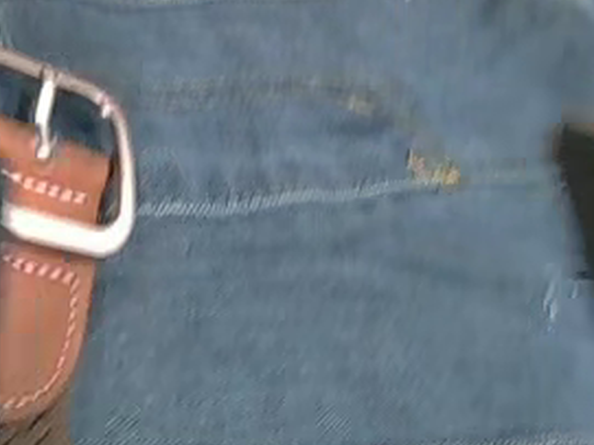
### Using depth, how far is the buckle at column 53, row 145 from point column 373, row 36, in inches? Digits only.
5.8

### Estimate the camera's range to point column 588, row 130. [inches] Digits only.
4.0

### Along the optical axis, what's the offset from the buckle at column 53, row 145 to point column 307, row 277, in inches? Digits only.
2.0

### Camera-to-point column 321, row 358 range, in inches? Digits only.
9.1

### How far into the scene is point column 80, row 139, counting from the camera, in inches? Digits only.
7.7

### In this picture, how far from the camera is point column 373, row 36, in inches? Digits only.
11.8

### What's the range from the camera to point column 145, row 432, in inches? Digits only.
7.6

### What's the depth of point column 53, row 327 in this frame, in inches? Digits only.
6.9

